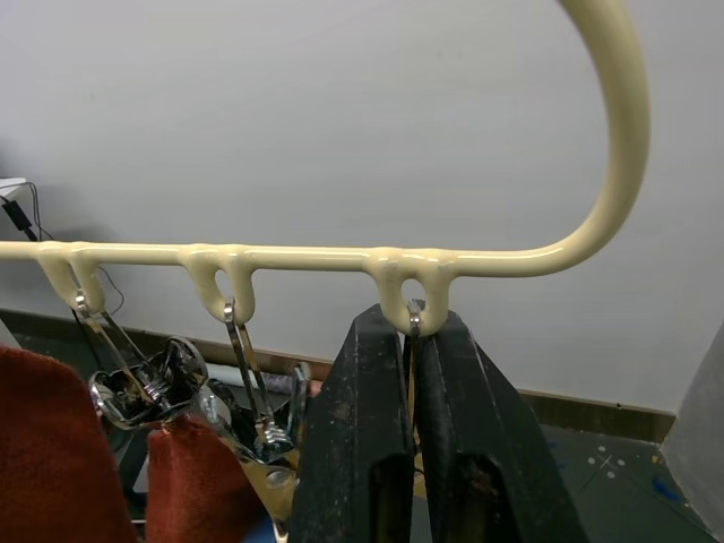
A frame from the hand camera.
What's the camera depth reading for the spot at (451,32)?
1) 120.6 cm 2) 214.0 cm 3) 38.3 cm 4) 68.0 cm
4
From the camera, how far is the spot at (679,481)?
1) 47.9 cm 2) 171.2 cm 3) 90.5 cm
3
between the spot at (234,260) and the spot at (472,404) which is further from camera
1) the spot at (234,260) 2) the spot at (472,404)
1
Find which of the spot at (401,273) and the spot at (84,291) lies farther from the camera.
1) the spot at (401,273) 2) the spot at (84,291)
2
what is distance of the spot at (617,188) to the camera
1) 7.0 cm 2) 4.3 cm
1
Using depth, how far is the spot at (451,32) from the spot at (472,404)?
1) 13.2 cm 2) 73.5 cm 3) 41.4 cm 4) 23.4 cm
2
